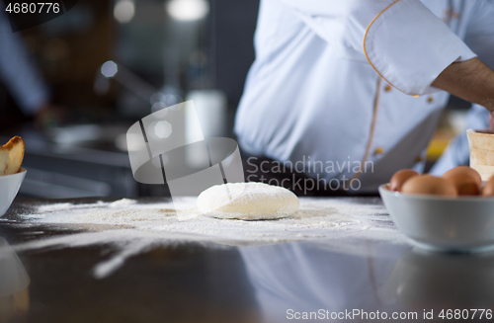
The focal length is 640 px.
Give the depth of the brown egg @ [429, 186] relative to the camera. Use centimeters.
69.9 cm

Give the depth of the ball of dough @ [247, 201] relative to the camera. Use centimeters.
88.6 cm

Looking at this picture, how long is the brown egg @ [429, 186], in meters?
0.056 m

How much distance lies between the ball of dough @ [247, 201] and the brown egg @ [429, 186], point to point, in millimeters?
274 mm

